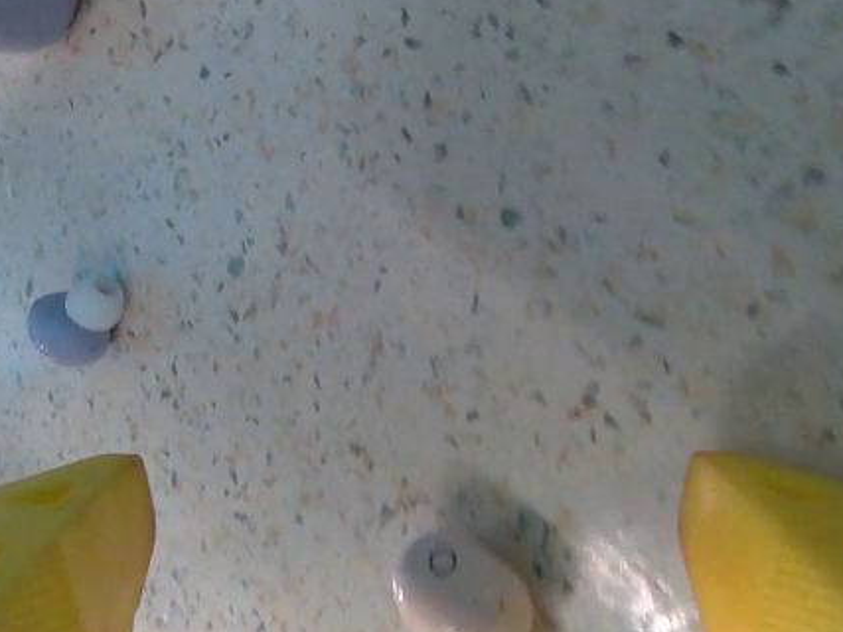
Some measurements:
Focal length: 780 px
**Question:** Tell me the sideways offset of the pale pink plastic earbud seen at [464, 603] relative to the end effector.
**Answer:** Something like 0.7 centimetres right.

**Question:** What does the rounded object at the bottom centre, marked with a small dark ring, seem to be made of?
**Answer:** It seems to be made of smooth, glossy plastic.

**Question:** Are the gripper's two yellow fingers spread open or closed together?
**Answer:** They are spread open, with a wide gap between them.

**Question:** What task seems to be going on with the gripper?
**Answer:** Reaching to pick up a small earbud

